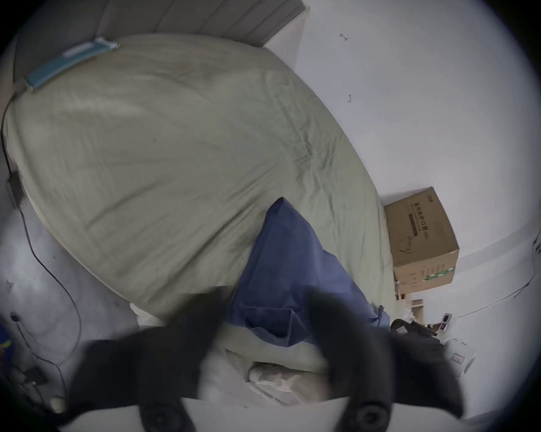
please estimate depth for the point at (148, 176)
The camera is 0.122 meters from the point at (148, 176).
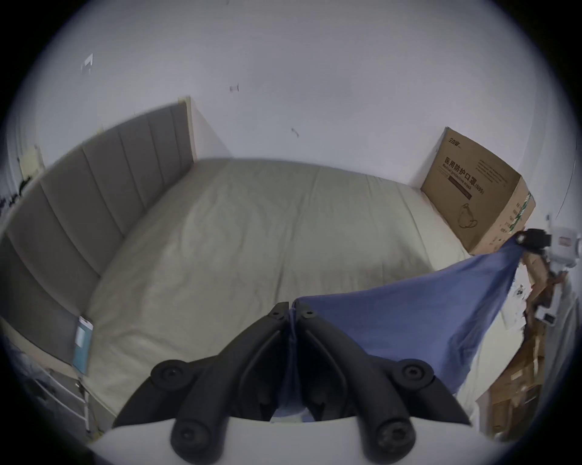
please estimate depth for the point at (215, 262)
The camera is 0.409 meters from the point at (215, 262).
